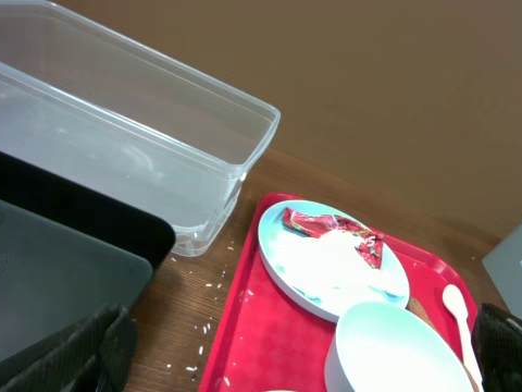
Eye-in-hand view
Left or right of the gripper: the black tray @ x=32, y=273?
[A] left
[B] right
[A]
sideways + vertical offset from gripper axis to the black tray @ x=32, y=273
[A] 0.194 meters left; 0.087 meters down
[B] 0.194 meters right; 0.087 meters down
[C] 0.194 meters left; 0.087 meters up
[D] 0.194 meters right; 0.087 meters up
[A]
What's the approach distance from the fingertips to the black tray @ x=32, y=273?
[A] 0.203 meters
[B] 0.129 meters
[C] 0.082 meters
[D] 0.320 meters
[B]
